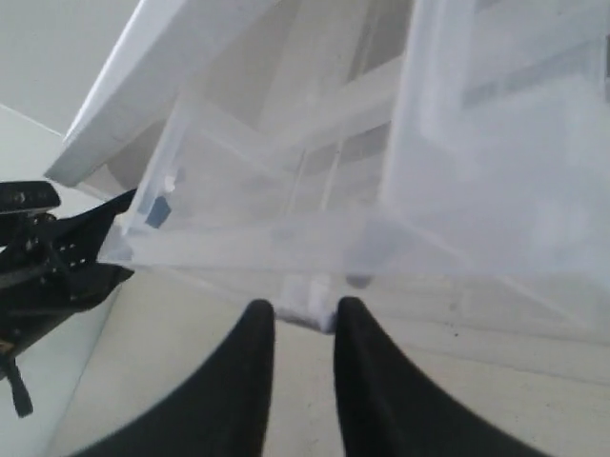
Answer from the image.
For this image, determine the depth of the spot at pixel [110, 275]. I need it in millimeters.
326 millimeters

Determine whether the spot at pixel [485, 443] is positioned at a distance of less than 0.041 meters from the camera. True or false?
false

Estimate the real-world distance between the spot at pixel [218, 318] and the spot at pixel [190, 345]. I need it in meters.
0.064 meters

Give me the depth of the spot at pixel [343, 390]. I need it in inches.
3.8 inches

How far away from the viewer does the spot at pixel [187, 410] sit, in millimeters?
70 millimeters

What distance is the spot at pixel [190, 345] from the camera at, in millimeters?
591 millimeters

